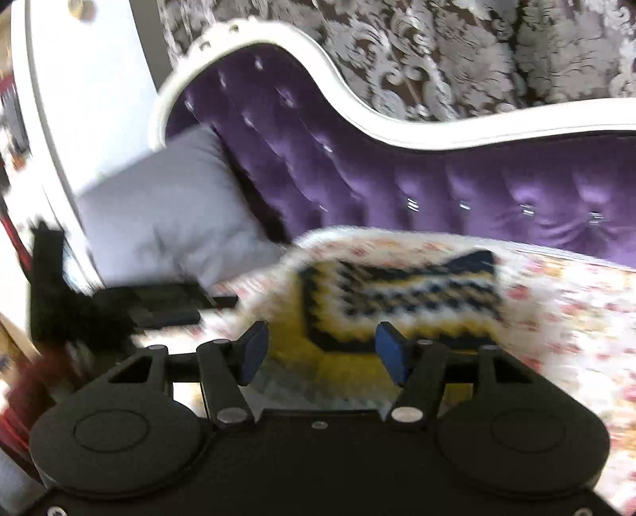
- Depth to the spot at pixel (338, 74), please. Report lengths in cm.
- 44.8 centimetres
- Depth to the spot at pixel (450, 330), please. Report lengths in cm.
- 20.4 centimetres
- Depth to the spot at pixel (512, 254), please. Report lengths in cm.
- 30.7 centimetres
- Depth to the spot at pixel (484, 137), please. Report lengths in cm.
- 32.3 centimetres
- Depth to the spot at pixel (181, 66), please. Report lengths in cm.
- 56.6 centimetres
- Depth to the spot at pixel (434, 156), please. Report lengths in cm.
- 38.9 centimetres
